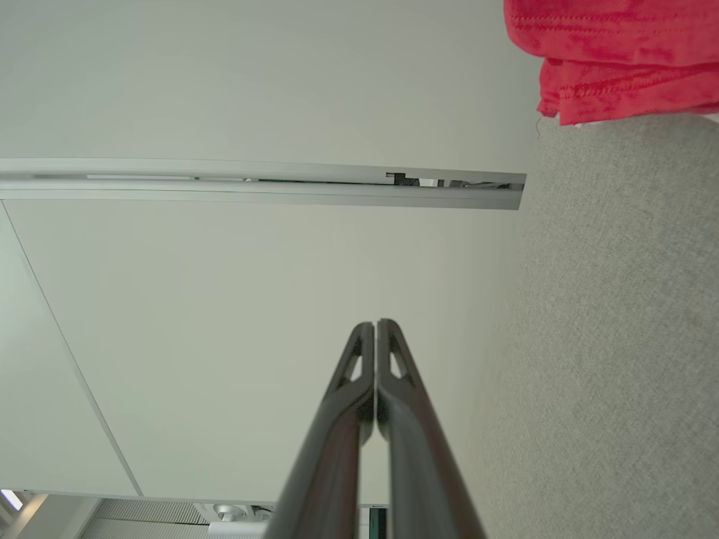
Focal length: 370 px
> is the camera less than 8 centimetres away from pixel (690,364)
no
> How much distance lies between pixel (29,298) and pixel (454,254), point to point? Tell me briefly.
Straight line: 82.7 centimetres.
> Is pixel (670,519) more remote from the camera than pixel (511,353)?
no
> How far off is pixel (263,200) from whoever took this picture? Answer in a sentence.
It's 61.0 centimetres away.
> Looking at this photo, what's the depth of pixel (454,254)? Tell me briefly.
Approximately 64.1 centimetres.
